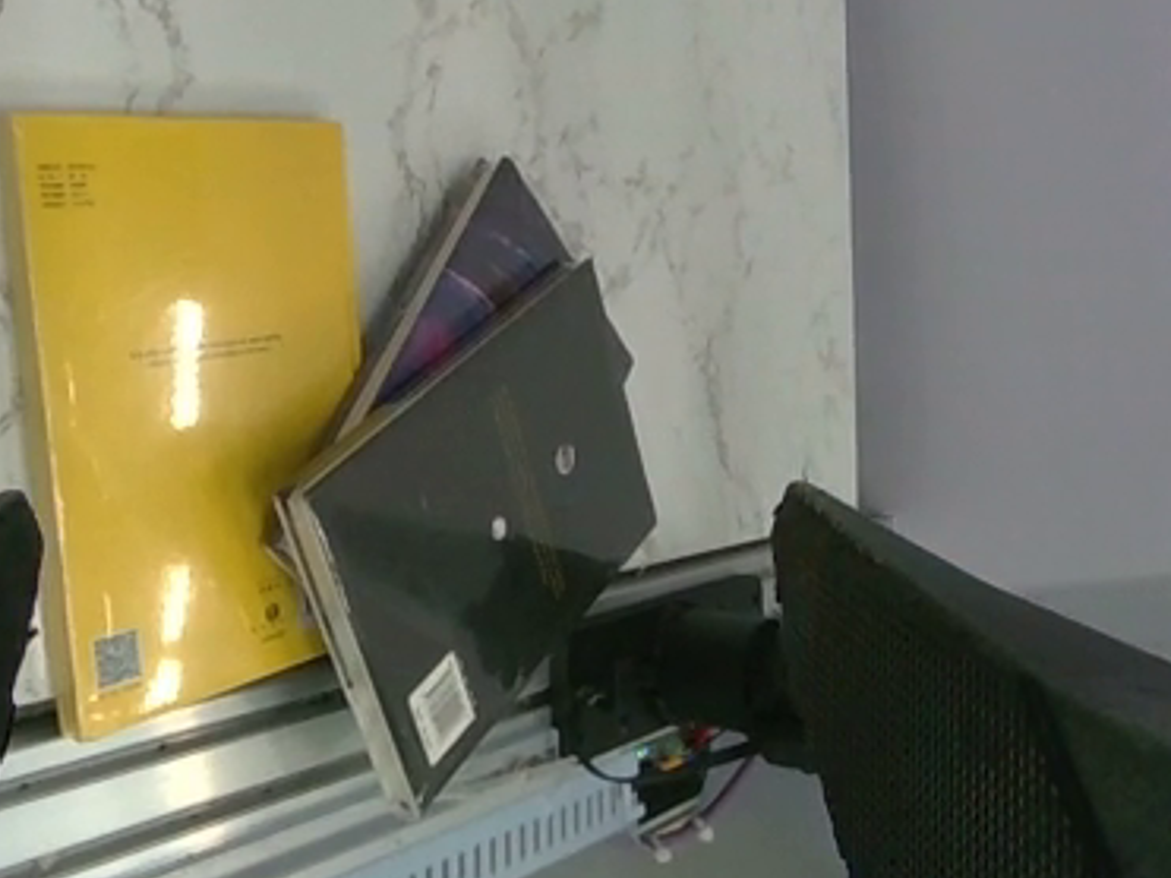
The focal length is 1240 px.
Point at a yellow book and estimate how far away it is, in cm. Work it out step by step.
Pixel: (184, 263)
Edge pixels: (169, 117), (220, 690)
Size in pixels = sqrt((220 - 169)^2 + (690 - 117)^2) = 575 px
Real size ≈ 21.4 cm
Distance = focal length * real size / size in pixels = 1240 * 21.4 / 575 = 46.1 cm
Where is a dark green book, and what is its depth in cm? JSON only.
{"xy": [459, 532], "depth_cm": 50.6}
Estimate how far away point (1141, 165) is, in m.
0.79
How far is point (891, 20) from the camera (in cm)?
89.8
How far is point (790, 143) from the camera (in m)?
0.82
